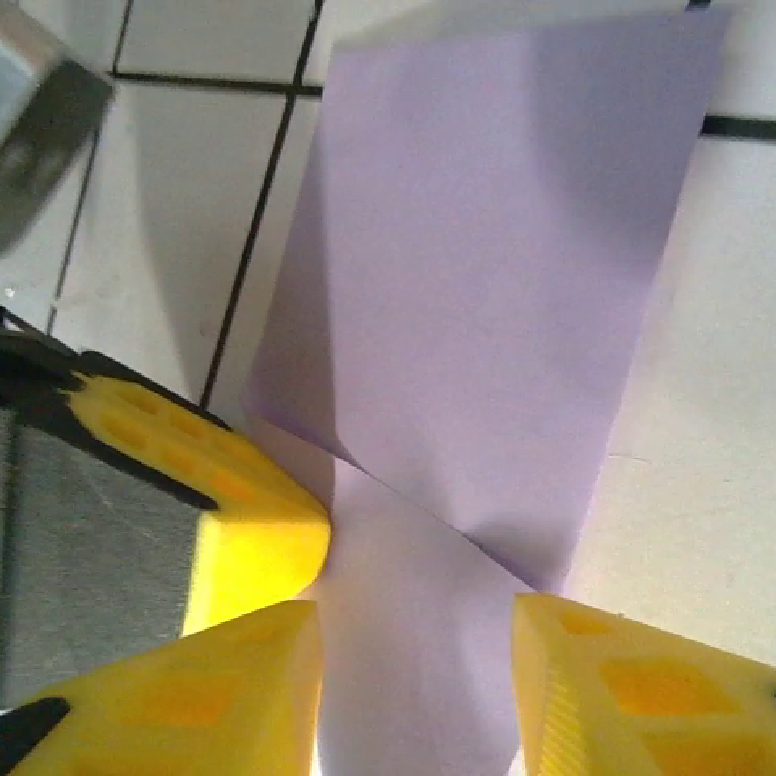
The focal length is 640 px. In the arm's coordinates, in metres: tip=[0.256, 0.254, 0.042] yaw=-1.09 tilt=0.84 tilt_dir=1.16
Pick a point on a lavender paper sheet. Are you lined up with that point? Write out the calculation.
Lavender paper sheet: pixel (490, 186)
Where the gripper would land if it went straight down: (523, 595)
Error right in the picture ≈ -0.001 m
Error up in the picture ≈ 0.083 m
Picture right, in the arm's axes = (cos(yaw), sin(yaw)) = (cos(-1.09), sin(-1.09)) = (0.462, -0.887)
Picture up, in the arm's axes = (-sin(yaw), cos(yaw)) = (0.887, 0.462)
Move = error right × picture right + error up × picture up = -0.001 × (0.462, -0.887) + 0.083 × (0.887, 0.462) = (0.073, 0.039) m
Target = tip + move = (0.256, 0.254) + (0.073, 0.039) = (0.329, 0.293) m
Distance to move = √(0.073² + 0.039²) = 0.083 m
Lined up (within 0.02 m)? 0.083 ≥ 0.02, so no
